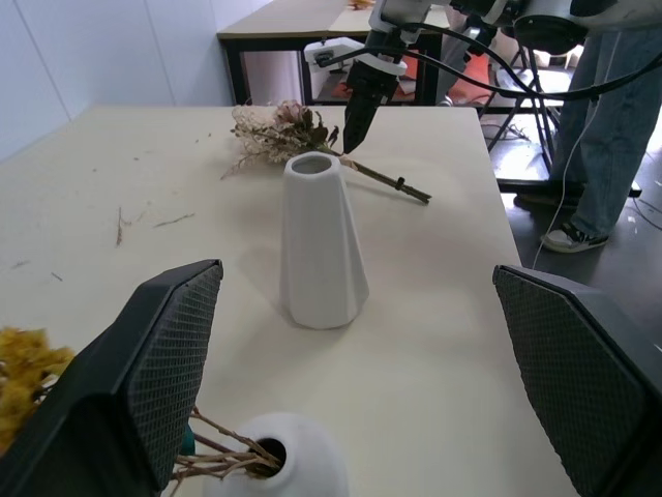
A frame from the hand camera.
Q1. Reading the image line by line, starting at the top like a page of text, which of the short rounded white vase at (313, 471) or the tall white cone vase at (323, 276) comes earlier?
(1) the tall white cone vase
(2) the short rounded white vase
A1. 1

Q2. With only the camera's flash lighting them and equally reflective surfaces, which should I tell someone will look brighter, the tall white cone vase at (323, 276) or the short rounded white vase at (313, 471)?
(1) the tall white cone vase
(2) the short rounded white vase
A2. 2

